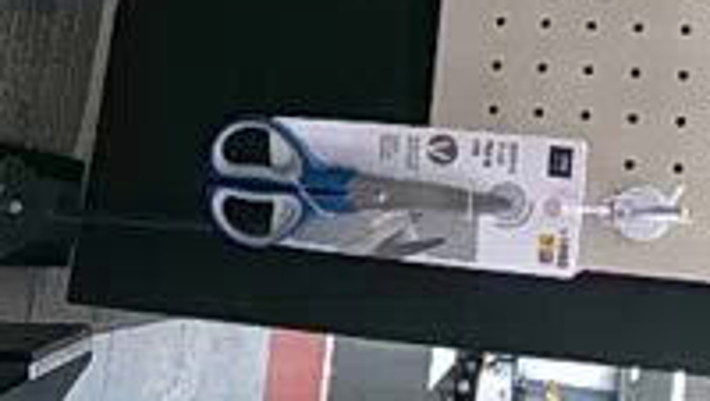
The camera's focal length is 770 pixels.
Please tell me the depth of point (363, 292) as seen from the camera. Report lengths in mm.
537 millimeters

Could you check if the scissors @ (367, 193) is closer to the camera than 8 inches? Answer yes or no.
No

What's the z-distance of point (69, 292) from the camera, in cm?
59.5 centimeters

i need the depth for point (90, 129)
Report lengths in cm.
59.8 centimeters

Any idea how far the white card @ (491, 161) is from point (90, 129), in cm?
33.7 centimeters

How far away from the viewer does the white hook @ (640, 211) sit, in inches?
17.9 inches

